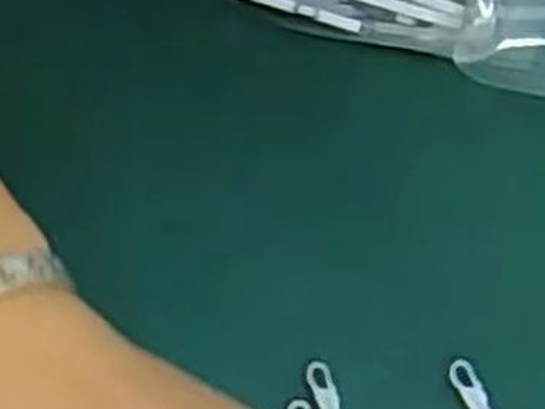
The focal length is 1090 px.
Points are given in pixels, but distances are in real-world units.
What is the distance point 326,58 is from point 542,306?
98mm

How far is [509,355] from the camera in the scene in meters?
0.300

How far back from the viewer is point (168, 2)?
0.343 metres

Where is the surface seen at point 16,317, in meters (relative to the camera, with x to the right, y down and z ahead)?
(-0.047, 0.021, 0.200)

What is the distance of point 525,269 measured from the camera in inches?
12.33

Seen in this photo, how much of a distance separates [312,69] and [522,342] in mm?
102

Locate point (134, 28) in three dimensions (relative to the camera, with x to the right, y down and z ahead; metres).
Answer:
(-0.043, -0.055, 0.341)

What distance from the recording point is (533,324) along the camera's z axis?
305 mm

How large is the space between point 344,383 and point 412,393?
0.018 m

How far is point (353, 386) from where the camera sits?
291 mm

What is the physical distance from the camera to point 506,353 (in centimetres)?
30.0

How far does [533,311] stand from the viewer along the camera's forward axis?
1.008 ft

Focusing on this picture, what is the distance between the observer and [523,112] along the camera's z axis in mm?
335

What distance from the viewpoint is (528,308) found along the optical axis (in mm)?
307

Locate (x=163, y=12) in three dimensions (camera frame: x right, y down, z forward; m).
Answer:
(-0.034, -0.060, 0.342)
